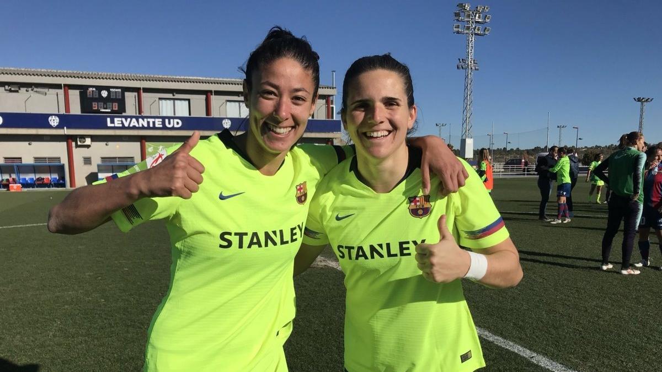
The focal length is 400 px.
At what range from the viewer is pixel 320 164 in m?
2.20

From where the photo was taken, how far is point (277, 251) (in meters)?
1.79

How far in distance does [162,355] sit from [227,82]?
31.6 metres

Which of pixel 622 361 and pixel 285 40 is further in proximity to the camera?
pixel 622 361

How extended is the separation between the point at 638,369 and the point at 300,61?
143 inches

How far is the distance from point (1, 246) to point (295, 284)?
6716 mm

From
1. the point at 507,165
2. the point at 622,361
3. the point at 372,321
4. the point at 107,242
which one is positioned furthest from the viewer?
the point at 507,165

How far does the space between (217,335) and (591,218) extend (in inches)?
493

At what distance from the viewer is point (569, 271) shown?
6.08 metres

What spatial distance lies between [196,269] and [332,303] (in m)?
3.29

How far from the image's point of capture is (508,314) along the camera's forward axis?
4.34m

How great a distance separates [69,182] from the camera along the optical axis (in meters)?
27.2

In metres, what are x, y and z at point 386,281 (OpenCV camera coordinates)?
(0.25, 0.42, 1.76)

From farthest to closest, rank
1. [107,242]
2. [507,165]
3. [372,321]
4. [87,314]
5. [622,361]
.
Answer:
[507,165]
[107,242]
[87,314]
[622,361]
[372,321]

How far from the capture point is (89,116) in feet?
89.2

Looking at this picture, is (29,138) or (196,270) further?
(29,138)

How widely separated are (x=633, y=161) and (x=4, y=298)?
8954mm

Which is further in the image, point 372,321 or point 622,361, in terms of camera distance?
point 622,361

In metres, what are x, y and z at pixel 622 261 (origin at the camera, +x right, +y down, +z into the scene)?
(4.37, 1.13, 6.02)

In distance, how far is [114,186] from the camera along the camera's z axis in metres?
1.48

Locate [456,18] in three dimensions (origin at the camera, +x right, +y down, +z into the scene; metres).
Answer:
(10.73, -14.33, 34.31)

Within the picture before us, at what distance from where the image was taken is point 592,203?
1543 cm

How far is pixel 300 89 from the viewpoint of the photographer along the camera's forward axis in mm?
1815
